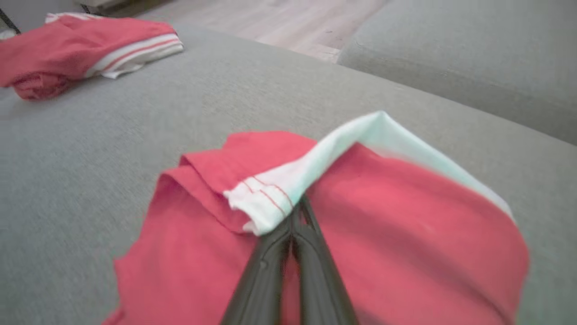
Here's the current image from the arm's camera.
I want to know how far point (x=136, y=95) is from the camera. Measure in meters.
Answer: 0.246 m.
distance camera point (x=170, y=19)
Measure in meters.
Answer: 1.443 m.
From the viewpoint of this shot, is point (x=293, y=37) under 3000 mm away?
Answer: Yep.
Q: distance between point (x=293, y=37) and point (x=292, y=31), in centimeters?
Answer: 6.9 cm.
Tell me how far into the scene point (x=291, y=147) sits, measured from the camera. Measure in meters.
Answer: 0.122 m.
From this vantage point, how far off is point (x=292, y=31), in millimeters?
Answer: 1200 mm.
